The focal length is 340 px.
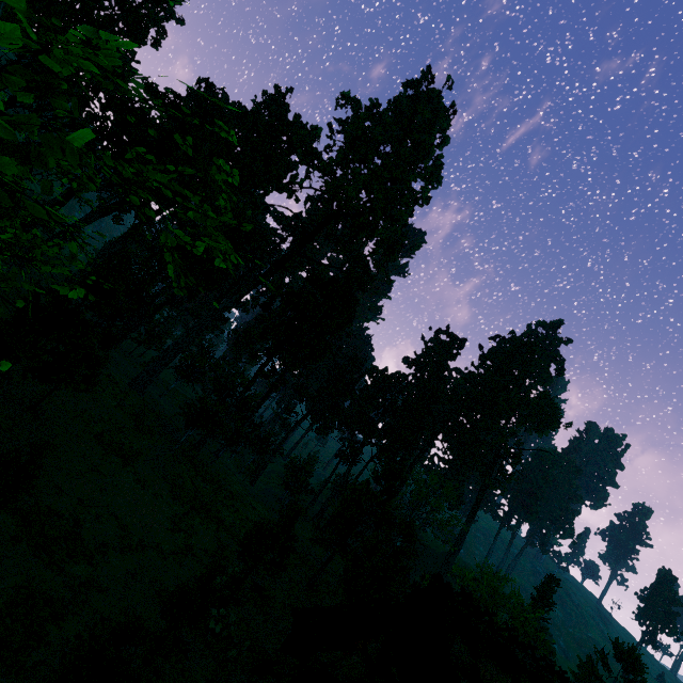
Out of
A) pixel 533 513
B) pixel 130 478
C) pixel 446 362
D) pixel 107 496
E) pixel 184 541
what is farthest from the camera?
pixel 533 513

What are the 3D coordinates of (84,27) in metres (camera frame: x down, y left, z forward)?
(-2.15, 1.76, 2.34)

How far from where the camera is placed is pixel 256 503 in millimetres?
37531

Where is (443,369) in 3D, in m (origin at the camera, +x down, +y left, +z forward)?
(4.68, -16.85, 56.47)

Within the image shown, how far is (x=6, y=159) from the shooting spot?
425 cm

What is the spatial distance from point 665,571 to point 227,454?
9764cm

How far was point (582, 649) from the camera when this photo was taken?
75.4 metres

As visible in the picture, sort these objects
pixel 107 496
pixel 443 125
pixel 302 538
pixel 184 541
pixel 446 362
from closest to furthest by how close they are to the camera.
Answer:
pixel 107 496 → pixel 184 541 → pixel 302 538 → pixel 443 125 → pixel 446 362

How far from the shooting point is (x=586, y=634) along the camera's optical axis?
79.8 m

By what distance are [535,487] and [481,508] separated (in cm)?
1279

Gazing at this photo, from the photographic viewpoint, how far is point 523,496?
7906 cm

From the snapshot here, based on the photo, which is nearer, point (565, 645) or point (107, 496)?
point (107, 496)

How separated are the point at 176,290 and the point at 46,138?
327 centimetres

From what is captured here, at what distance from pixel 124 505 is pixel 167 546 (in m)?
3.26

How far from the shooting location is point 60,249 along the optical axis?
56.8 m

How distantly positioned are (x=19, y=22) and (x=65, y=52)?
5094 millimetres

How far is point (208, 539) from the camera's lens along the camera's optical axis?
22297 millimetres

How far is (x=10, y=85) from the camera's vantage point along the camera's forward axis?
2.12 metres

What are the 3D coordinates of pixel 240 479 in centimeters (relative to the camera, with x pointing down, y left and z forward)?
(1683, 1228, 4159)

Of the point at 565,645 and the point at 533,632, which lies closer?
the point at 533,632

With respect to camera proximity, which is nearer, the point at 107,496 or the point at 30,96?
the point at 30,96

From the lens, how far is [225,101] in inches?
2090

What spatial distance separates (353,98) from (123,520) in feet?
134
